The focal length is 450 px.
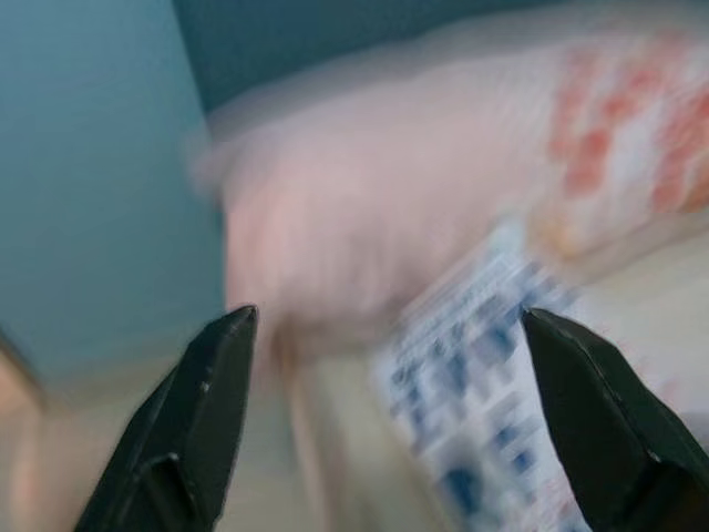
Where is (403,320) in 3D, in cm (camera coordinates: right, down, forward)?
(3.8, 4.6, 34.1)

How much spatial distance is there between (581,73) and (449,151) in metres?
0.14

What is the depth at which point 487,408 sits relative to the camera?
26.5 centimetres

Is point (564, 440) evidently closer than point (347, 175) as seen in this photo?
Yes

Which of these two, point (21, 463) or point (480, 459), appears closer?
point (480, 459)

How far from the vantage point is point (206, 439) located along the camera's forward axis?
75 millimetres

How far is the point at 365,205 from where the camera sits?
0.31 m

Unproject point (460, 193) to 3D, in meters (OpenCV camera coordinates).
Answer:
(0.077, -0.049, 0.325)

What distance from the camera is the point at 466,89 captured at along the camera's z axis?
0.36 metres

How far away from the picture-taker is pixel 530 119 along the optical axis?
347 millimetres

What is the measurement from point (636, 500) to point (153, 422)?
7.8 centimetres

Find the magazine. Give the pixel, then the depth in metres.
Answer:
(489, 389), 0.275 metres

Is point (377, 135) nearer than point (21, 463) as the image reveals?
Yes

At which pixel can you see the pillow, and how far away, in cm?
(420, 211), 31.7 cm

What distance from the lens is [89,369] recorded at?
84.4cm

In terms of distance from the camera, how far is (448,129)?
1.109ft

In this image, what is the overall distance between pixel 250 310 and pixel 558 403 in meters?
0.07

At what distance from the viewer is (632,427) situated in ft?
0.23

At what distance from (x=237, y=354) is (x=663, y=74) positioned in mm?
431
